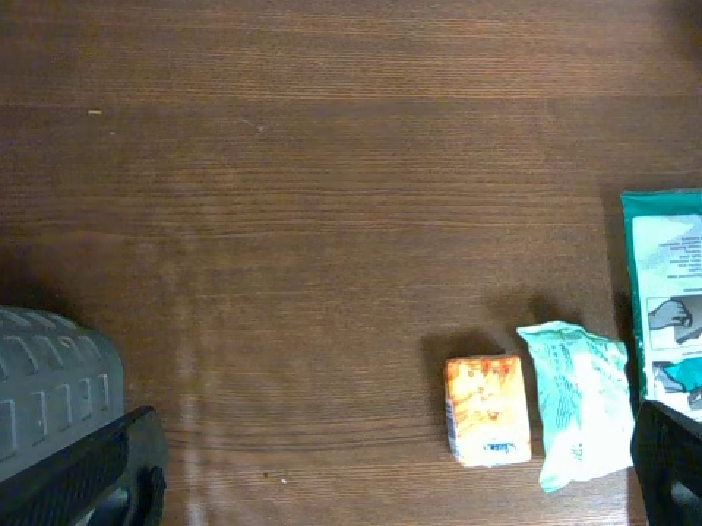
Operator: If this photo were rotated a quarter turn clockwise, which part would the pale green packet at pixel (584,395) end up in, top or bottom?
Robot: bottom
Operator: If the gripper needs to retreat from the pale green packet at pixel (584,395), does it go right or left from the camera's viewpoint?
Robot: left
